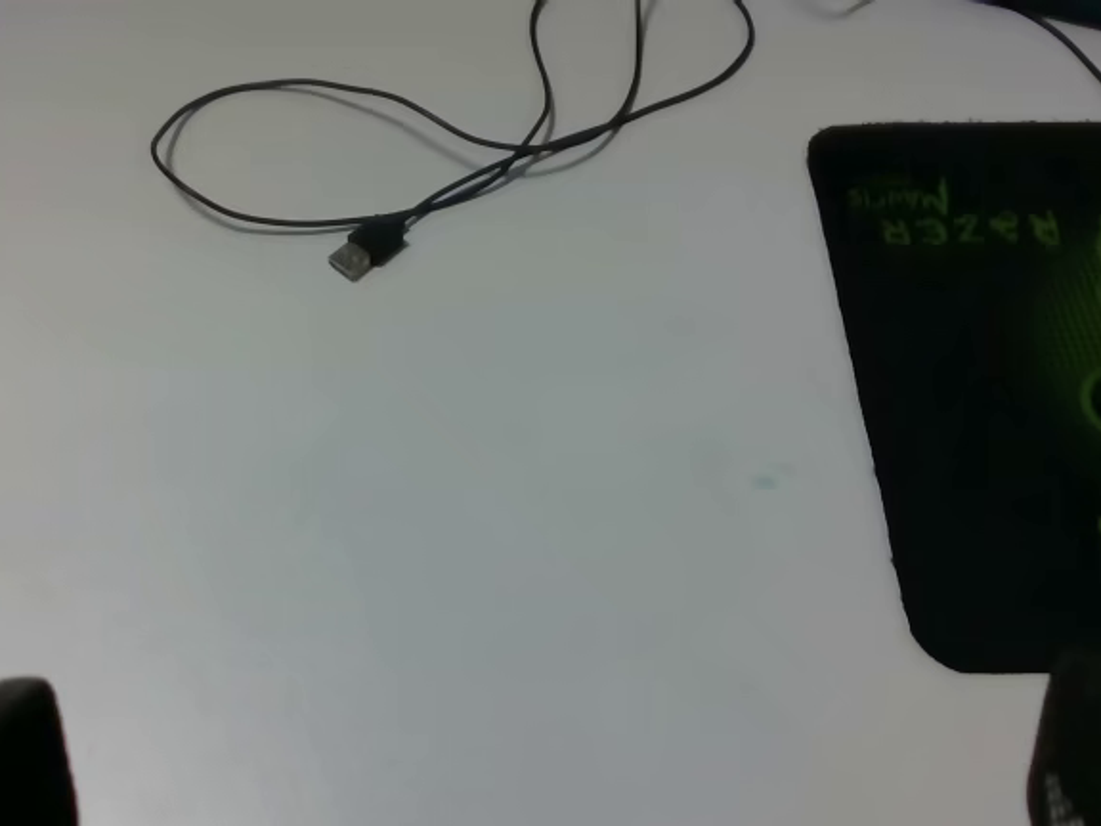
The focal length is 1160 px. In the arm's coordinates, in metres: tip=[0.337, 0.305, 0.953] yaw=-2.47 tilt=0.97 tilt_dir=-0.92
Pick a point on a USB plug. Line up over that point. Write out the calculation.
USB plug: pixel (358, 253)
Going straight down, the gripper lands: below the image
Offset right in the image ≈ -0.053 m
Offset up in the image ≈ 0.274 m
Image right, in the arm's axes = (cos(yaw), sin(yaw)) = (cos(-2.47), sin(-2.47)) = (-0.783, -0.622)
Image up, in the arm's axes = (-sin(yaw), cos(yaw)) = (0.622, -0.783)
Move = offset right × image right + offset up × image up = -0.053 × (-0.783, -0.622) + 0.274 × (0.622, -0.783) = (0.212, -0.182) m
New position = tip + move = (0.337, 0.305) + (0.212, -0.182) = (0.549, 0.123) m
Length of the move = √(0.212² + (-0.182)²) = 0.279 m
Lined up to begin with (within 0.02 m)? 0.279 ≥ 0.02, so no
